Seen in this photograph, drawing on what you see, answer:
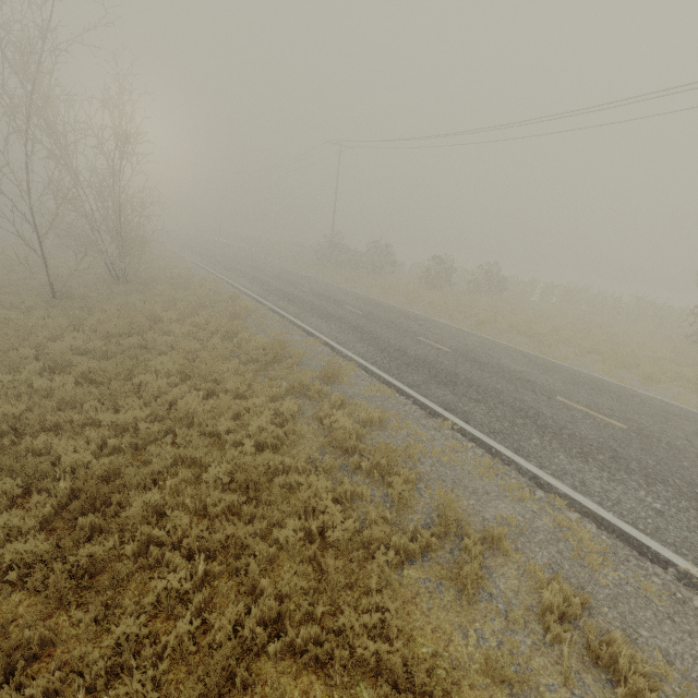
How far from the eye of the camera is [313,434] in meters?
7.94

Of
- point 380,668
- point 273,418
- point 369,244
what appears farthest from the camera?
point 369,244

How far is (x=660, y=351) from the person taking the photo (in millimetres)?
15367

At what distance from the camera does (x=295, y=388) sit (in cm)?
949

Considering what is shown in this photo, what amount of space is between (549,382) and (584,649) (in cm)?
830

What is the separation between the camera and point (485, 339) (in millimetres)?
15500

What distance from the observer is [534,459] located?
7.41 m

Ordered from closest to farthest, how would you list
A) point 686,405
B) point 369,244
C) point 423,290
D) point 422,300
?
1. point 686,405
2. point 422,300
3. point 423,290
4. point 369,244

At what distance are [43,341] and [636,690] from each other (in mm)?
15234

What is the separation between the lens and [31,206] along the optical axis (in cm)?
1480

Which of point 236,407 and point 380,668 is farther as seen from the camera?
point 236,407

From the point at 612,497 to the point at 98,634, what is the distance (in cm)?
818

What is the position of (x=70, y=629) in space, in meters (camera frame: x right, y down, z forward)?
(-3.26, 3.28, 4.08)

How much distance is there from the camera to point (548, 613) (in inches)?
170

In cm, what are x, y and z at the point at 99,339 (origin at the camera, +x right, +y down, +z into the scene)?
(-857, -32, 1201)

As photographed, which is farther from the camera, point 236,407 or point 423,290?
point 423,290

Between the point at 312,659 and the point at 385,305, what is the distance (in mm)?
17682

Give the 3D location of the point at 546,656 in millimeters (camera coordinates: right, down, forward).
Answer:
(2324, 3605, 4098)

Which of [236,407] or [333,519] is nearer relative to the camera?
[333,519]

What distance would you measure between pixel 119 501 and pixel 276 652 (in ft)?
11.7

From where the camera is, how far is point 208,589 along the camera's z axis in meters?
4.34
